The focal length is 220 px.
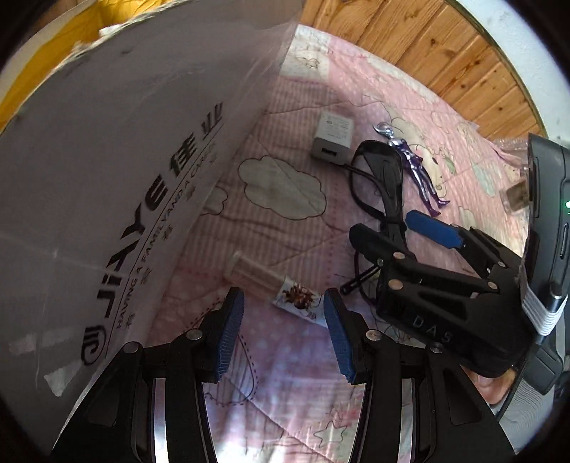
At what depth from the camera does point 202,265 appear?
12.7 centimetres

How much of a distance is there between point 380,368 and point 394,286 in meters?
0.050

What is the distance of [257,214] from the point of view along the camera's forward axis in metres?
0.144

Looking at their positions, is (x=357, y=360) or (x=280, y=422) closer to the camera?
(x=357, y=360)

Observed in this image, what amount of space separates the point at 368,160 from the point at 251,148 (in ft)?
0.318

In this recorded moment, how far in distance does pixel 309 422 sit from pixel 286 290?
0.101 meters

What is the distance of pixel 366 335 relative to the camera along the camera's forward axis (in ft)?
0.238

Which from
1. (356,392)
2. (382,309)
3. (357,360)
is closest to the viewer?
(357,360)

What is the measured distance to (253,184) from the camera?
15.0 centimetres

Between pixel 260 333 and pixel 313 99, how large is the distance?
21.4 cm

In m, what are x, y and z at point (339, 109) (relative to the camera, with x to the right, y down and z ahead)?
(0.060, -0.132, 0.196)

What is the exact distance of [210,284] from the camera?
0.411ft

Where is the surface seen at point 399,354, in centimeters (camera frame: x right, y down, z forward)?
(4.1, 4.2, 6.1)

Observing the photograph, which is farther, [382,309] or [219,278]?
[219,278]

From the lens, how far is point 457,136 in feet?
0.935

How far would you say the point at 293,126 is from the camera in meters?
0.173

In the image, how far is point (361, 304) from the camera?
0.144 metres
